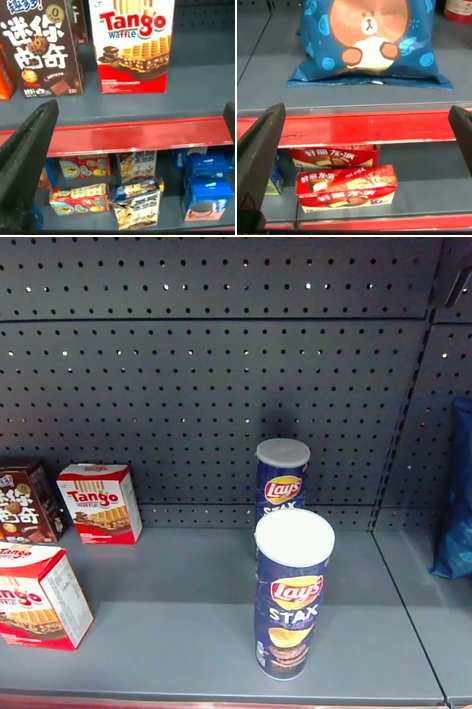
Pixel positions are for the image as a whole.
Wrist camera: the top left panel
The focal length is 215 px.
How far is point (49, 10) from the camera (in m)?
0.236
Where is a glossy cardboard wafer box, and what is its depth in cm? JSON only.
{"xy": [134, 45], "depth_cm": 26.9}
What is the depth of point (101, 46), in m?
0.268
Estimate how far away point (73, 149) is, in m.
0.287
